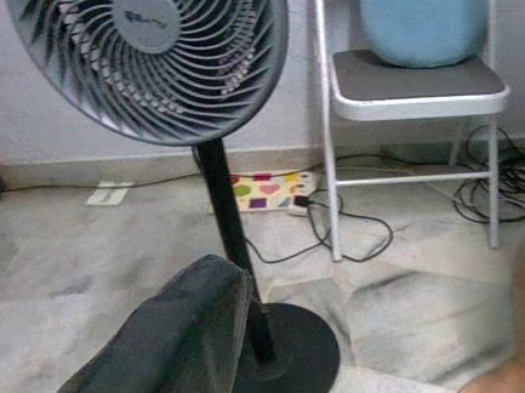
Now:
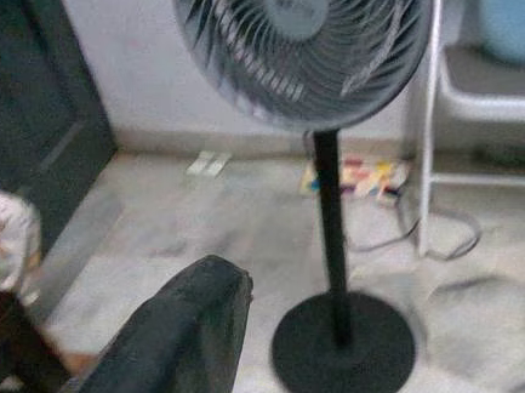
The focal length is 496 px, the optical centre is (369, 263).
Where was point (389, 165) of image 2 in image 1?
[298, 175]
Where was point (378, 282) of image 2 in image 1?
[297, 291]
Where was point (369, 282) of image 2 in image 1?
[287, 292]
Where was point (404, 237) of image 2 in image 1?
[318, 244]
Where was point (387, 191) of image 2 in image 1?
[298, 201]
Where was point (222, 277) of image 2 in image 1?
on the gripper
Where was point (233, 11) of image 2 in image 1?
[84, 23]
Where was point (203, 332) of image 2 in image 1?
on the gripper
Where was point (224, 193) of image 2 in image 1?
[129, 221]
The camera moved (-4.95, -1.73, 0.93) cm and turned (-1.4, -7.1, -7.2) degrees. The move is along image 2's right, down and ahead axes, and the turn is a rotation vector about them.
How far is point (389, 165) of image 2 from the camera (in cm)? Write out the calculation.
Same point in image 1: (298, 175)
Lens distortion: small
Without the rotation = (298, 175) rotated by (1.4, 7.1, 7.2) degrees = (372, 159)
Shift in x = 372 - 389 = -17 px
Pixels from centre = 372 - 369 = 3 px
Depth = (focal length * move right - pixels from centre * move ahead) / shift = (496 * (-4.95) - 3 * 0.93) / (-17) = (-2455.2 - 2.79) / (-17) = -2457.99 / (-17) = 144.6 cm
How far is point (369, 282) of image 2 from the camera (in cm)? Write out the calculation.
Same point in image 1: (287, 292)
Lens distortion: small
Without the rotation = (287, 292) rotated by (1.4, 7.1, 7.2) degrees = (347, 273)
Shift in x = 347 - 369 = -22 px
Pixels from centre = 347 - 369 = -22 px
Depth = (focal length * move right - pixels from centre * move ahead) / shift = (496 * (-4.95) - (-22) * 0.93) / (-22) = (-2455.2 - (-20.46)) / (-22) = -2434.74 / (-22) = 110.7 cm
